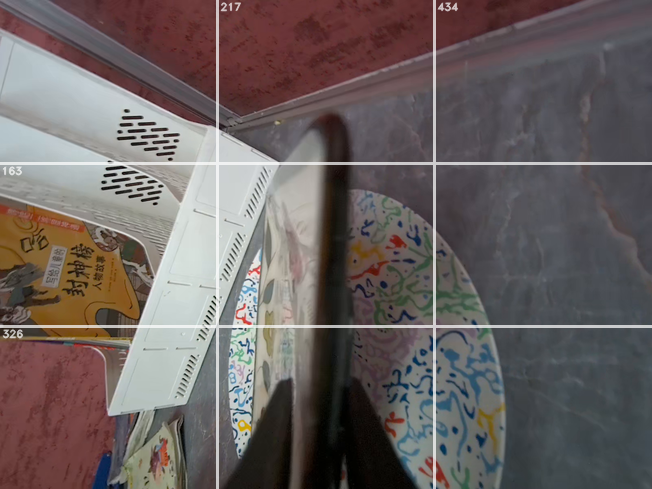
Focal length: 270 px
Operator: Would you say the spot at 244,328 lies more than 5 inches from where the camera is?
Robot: Yes.
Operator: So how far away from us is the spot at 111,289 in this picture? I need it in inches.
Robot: 12.6 inches.
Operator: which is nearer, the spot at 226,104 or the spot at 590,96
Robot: The spot at 590,96.
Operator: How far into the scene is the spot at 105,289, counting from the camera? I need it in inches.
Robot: 12.4 inches.
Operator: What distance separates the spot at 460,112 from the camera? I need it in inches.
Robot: 7.4 inches.
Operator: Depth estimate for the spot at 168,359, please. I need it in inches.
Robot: 12.7 inches.
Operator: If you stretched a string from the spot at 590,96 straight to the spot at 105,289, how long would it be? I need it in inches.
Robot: 17.6 inches.
